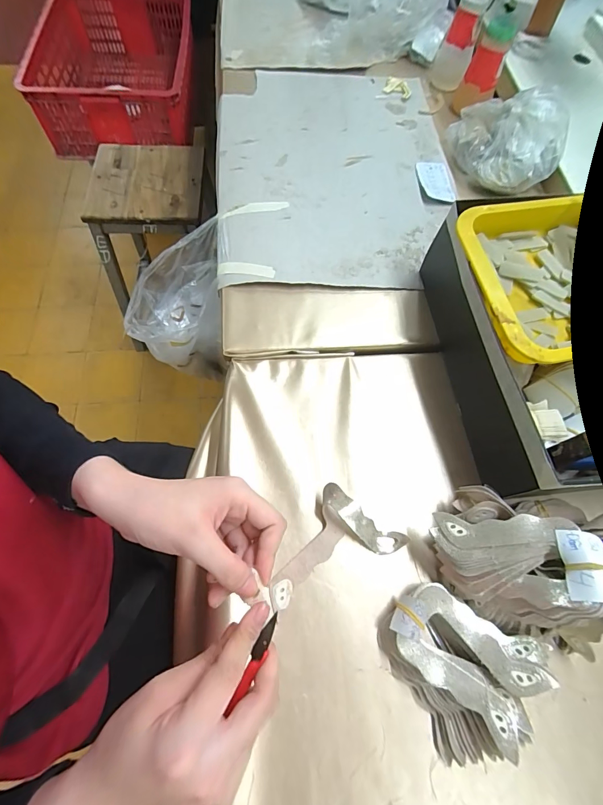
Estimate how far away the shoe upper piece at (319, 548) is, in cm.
36.5
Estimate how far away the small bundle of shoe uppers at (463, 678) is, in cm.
31.8
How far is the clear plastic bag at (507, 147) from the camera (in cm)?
56.9
